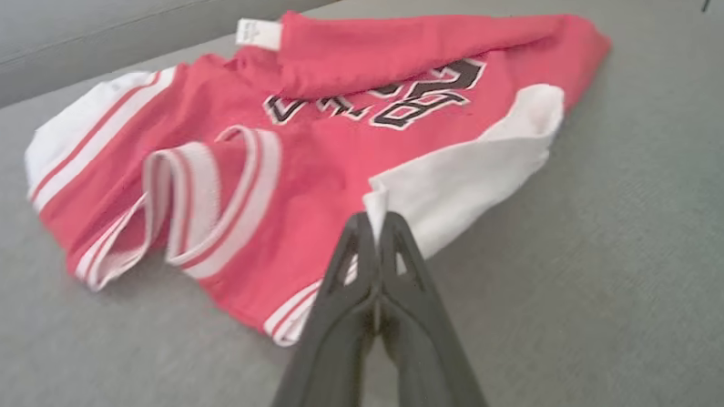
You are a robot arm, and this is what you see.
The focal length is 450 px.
What distance separates the spot at pixel (163, 391) from the camera, in inches? Roughly is fine.
=> It's roughly 8 inches from the lens.
What depth does the camera see the spot at pixel (372, 47) at, in inches? Roughly is fine.
=> Maybe 13 inches.
Determine whether the spot at pixel (2, 17) is positioned farther from the camera than the spot at pixel (294, 277). Return a boolean.
=> true
What's the distance from my viewpoint to the spot at pixel (120, 173), in inches? Roughly is fine.
=> It's about 10 inches away.
